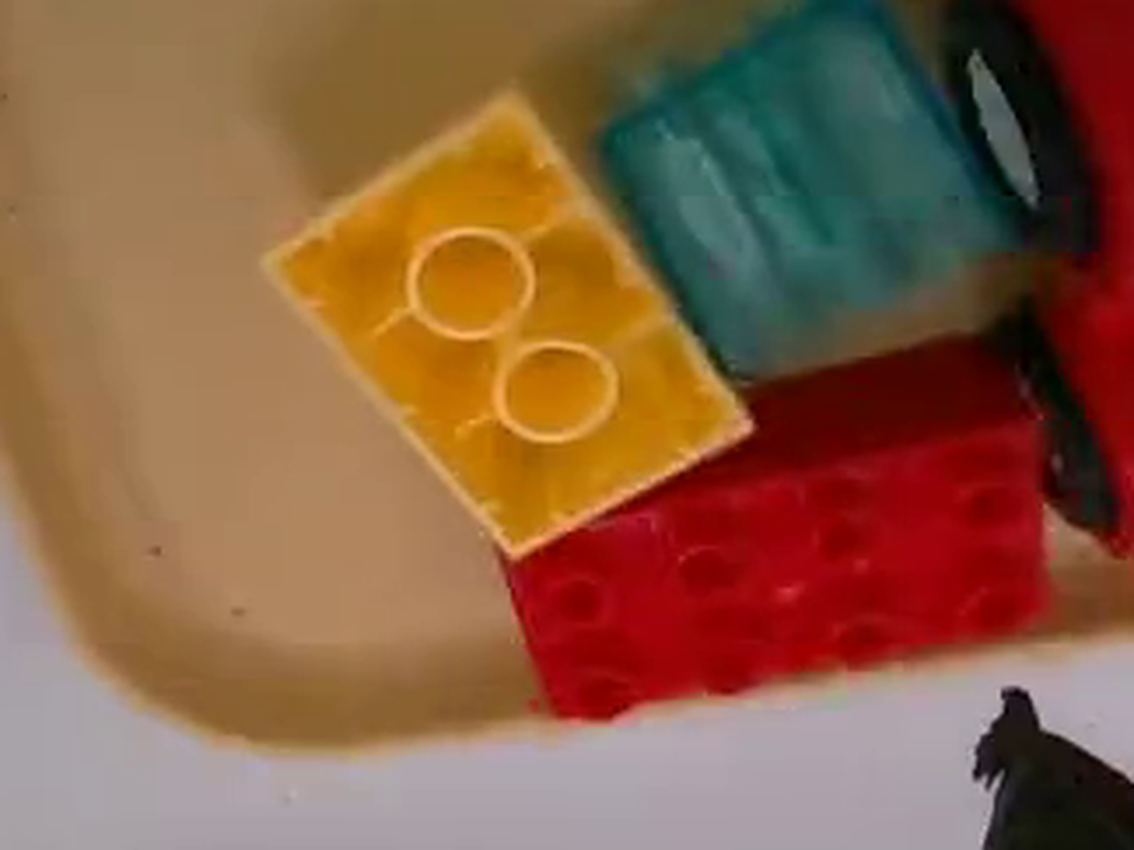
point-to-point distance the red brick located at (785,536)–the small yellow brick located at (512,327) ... 4.5 centimetres
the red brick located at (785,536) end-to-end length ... 6.3 centimetres
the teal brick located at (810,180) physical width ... 3.4 centimetres
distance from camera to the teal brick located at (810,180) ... 14.6 centimetres
